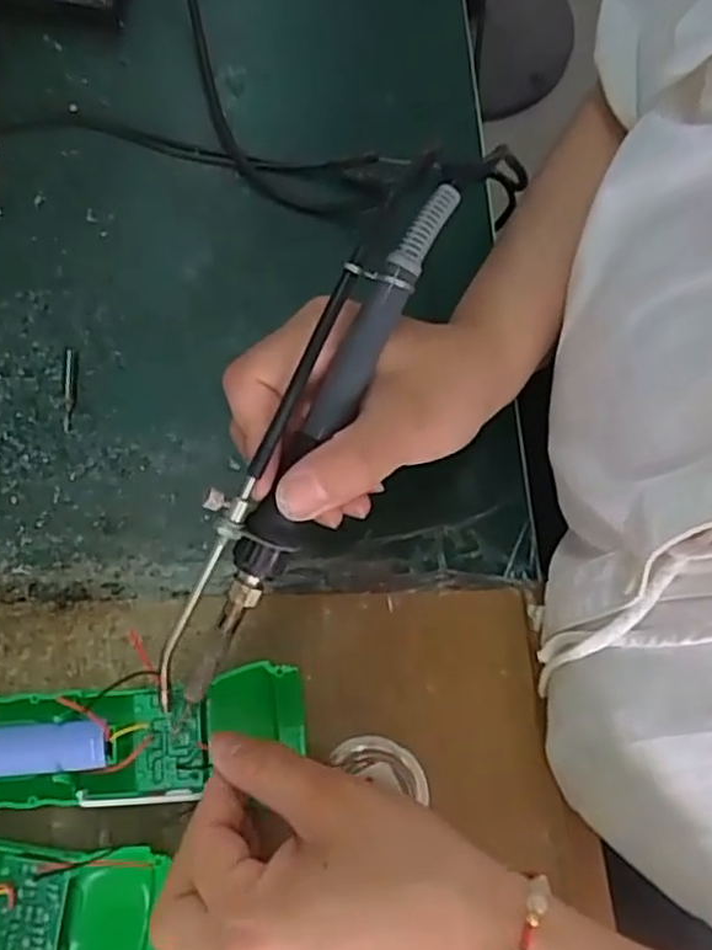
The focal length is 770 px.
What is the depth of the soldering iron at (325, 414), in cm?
26.5
